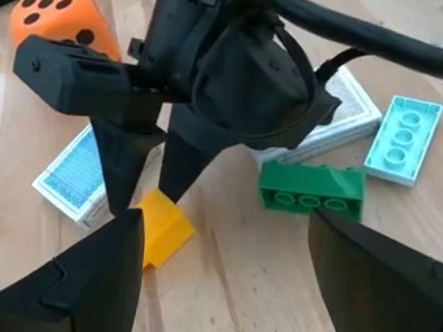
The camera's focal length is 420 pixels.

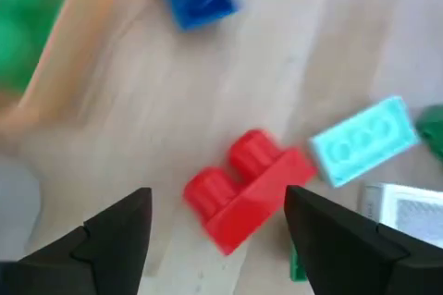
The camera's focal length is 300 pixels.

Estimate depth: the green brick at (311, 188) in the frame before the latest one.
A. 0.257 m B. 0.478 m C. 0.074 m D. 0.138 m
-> A
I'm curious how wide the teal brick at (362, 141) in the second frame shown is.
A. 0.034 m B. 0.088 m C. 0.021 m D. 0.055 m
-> A
